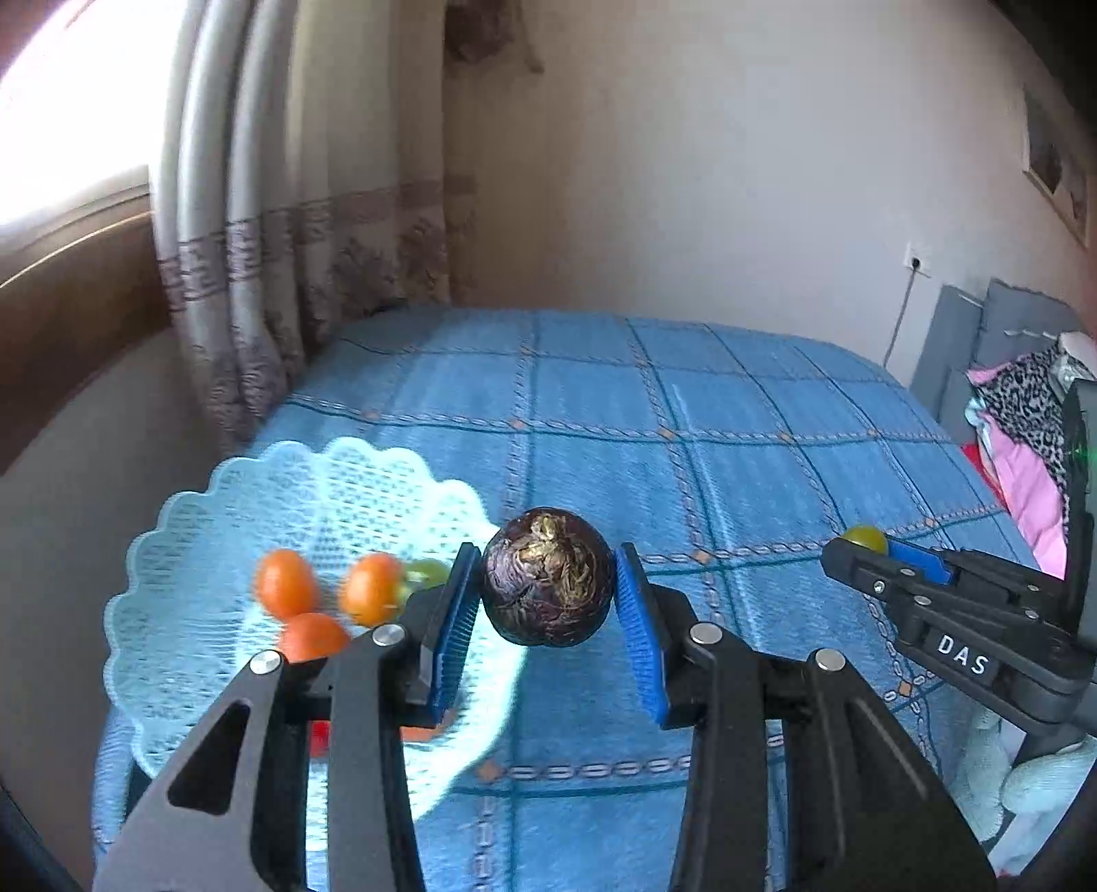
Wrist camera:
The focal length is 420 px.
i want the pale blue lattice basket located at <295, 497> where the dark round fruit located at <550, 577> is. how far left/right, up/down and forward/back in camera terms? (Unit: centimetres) Right by 15.2 cm; down by 0.4 cm; back by 11.8 cm.
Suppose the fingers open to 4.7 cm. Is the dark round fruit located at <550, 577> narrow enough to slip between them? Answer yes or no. Yes.
